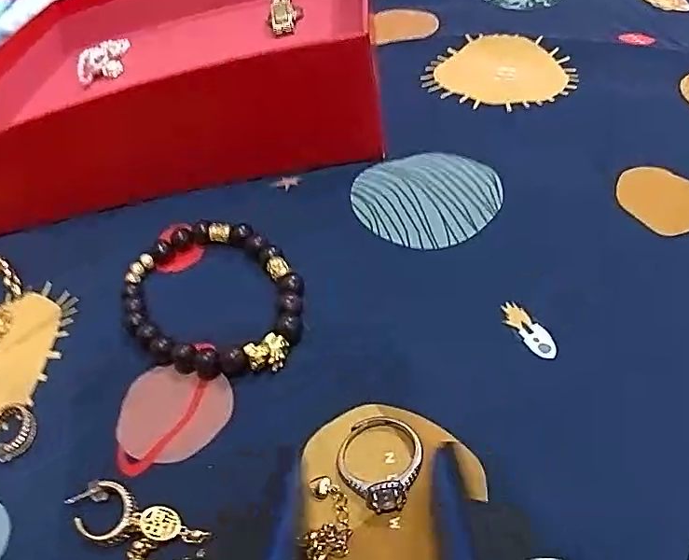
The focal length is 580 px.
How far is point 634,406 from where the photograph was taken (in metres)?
0.13

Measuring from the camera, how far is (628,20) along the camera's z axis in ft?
0.92

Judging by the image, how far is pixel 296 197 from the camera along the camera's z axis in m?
0.20

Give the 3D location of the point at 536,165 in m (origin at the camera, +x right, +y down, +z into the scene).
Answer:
(0.067, -0.041, 0.194)

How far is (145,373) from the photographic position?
0.16 metres

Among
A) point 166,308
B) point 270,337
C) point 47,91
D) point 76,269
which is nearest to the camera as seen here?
point 270,337

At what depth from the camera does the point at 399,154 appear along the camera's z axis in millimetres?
208

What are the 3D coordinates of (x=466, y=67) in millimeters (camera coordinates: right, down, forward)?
(56, -99, 252)

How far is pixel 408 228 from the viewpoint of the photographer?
7.19 inches

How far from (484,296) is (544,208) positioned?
0.04m

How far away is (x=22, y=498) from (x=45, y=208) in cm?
12.7

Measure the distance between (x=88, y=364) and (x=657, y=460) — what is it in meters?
0.16

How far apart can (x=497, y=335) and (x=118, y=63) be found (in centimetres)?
30.4

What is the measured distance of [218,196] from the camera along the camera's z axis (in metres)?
0.21

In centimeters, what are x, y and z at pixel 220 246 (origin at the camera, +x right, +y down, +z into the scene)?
(-4.3, -1.2, 19.6)

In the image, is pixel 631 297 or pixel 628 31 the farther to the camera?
pixel 628 31

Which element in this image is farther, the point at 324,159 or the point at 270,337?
the point at 324,159

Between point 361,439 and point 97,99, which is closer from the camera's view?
point 361,439

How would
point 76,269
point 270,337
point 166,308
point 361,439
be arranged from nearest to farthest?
point 361,439 < point 270,337 < point 166,308 < point 76,269

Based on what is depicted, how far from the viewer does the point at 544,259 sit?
0.17m

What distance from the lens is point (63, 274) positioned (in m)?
0.20

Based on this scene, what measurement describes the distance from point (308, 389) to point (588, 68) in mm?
199
